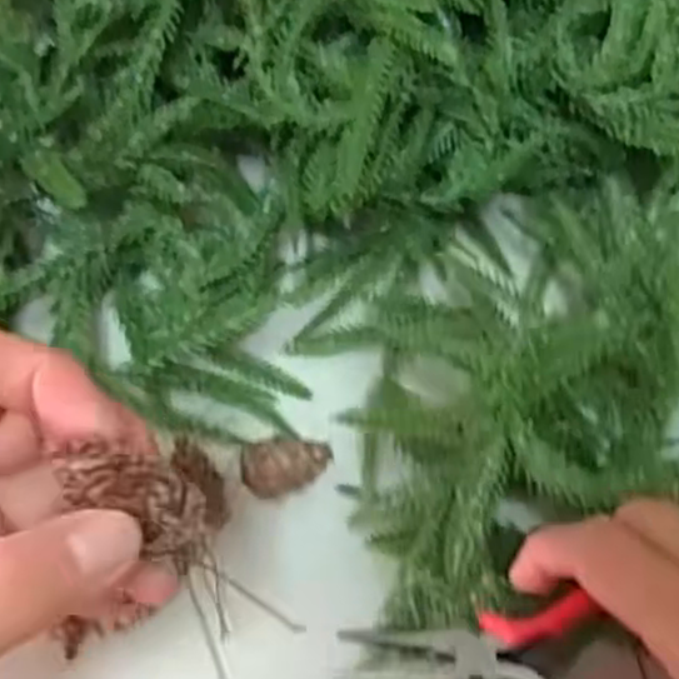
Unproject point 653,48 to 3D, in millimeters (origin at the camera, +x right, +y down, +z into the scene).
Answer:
(117, -109, 356)

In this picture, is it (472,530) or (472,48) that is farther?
(472,48)

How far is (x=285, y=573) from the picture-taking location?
36.2 cm

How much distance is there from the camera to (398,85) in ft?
1.187

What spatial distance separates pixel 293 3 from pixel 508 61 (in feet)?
0.288

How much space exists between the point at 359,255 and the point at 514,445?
0.130m

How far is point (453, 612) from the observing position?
12.92 inches

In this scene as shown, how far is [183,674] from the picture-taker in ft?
1.102

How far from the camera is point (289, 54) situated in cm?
36.8

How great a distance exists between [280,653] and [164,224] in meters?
0.169

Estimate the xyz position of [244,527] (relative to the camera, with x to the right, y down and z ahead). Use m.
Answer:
(-0.036, 0.071, 0.365)

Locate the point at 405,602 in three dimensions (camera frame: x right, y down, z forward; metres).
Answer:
(0.023, 0.090, 0.334)

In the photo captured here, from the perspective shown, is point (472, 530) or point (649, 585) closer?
point (649, 585)

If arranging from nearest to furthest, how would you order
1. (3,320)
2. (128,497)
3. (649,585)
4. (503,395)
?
1. (128,497)
2. (649,585)
3. (503,395)
4. (3,320)

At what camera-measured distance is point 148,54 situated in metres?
0.365

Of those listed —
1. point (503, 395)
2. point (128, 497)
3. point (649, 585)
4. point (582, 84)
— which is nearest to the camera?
point (128, 497)

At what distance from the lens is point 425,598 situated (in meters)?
0.332

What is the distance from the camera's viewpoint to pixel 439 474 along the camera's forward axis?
0.340 meters

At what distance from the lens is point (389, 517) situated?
0.343 metres

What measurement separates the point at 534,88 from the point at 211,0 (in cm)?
14.0

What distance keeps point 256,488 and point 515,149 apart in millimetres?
164

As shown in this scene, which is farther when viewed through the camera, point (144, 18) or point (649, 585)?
point (144, 18)
